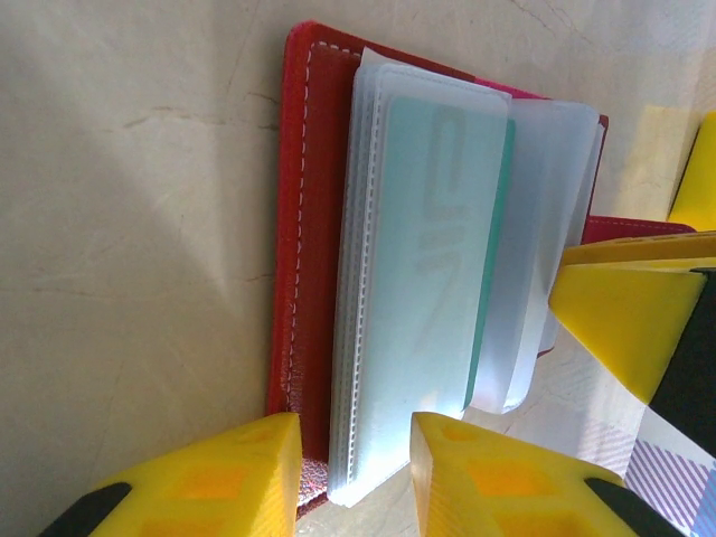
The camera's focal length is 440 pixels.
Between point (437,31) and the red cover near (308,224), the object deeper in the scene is point (437,31).
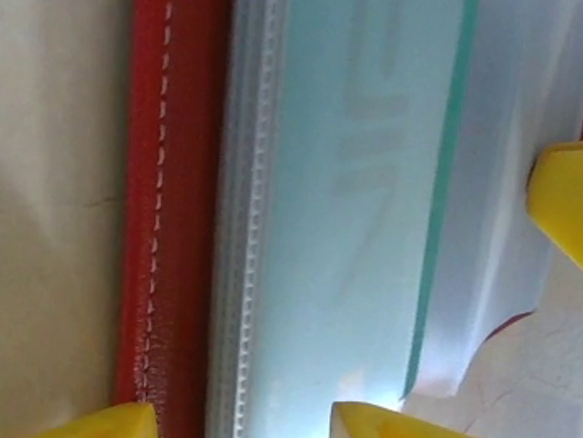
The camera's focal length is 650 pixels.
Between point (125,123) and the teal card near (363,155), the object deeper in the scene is the teal card near (363,155).
